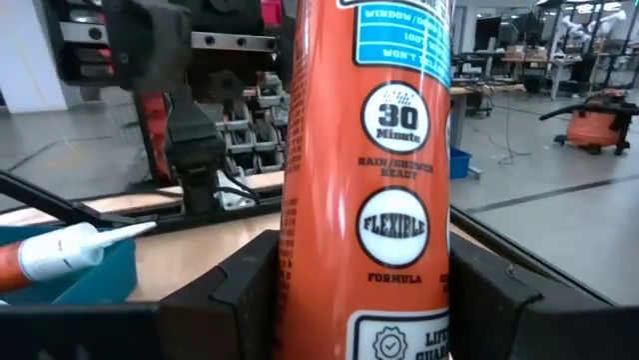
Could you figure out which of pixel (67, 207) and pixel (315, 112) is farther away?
pixel (67, 207)

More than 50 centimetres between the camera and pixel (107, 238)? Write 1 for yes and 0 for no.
0

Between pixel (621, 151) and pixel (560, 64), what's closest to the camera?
pixel (621, 151)

